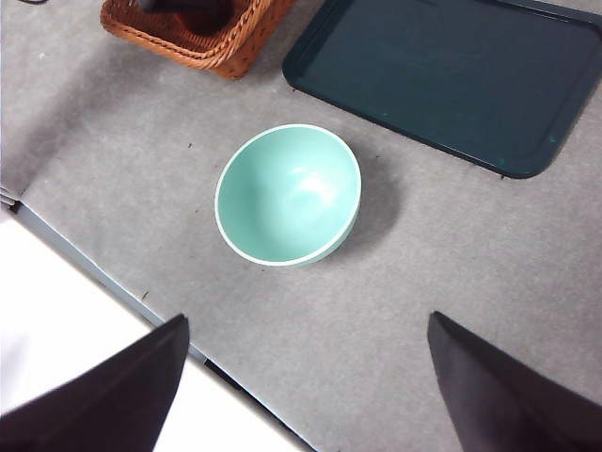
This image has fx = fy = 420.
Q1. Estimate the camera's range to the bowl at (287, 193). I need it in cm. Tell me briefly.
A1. The camera is separated from the bowl at (287, 193) by 38.7 cm.

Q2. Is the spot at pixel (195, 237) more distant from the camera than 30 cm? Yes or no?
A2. Yes

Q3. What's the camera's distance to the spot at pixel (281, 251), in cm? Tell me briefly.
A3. The camera sees the spot at pixel (281, 251) at a depth of 35.5 cm.

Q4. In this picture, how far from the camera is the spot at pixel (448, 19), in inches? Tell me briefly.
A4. The spot at pixel (448, 19) lies at roughly 15.9 in from the camera.

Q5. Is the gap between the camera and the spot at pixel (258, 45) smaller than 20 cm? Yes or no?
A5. No

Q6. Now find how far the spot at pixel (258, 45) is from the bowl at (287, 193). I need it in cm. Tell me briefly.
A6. The bowl at (287, 193) and the spot at pixel (258, 45) are 17.4 cm apart.

